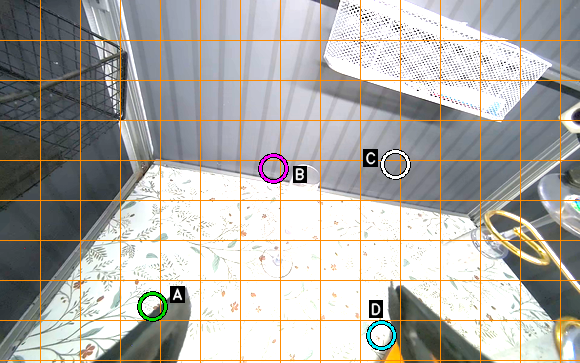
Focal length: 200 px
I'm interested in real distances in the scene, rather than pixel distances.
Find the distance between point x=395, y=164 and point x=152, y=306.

27.5 in

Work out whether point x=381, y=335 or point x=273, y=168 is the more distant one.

point x=273, y=168

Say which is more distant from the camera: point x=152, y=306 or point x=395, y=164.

point x=395, y=164

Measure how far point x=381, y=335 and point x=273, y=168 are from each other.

18.8 in

